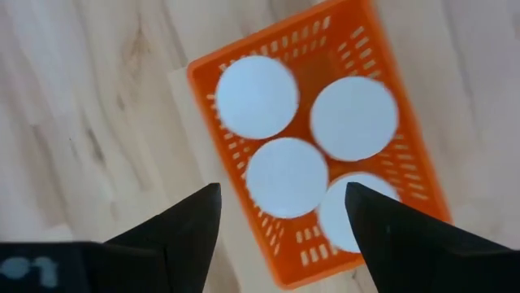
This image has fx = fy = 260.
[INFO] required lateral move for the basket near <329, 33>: Right.
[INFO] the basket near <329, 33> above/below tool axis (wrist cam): Up 6.8 centimeters.
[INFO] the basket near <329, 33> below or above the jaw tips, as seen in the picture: Above.
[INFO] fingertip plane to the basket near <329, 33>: 9.4 centimeters.
